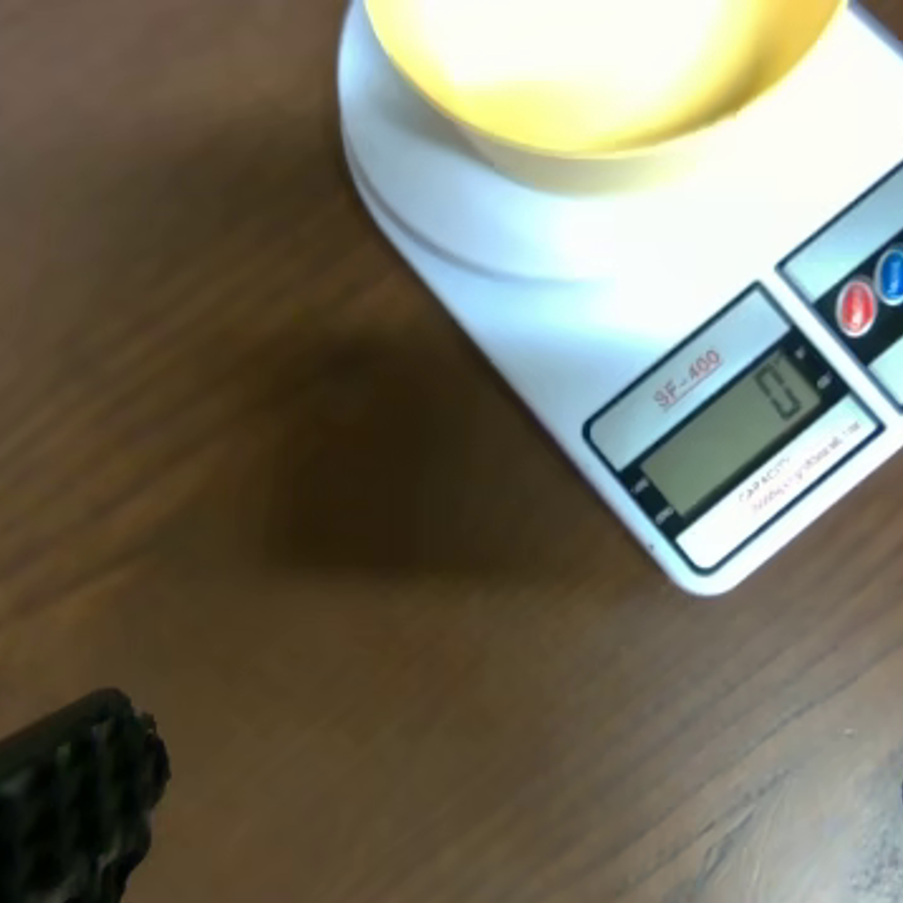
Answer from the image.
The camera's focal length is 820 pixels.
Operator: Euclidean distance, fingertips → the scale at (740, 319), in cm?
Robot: approx. 16.6cm
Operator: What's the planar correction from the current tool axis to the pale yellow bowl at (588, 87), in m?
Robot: right: 0.014m and up: 0.064m
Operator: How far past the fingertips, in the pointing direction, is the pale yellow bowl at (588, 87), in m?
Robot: approx. 0.182m
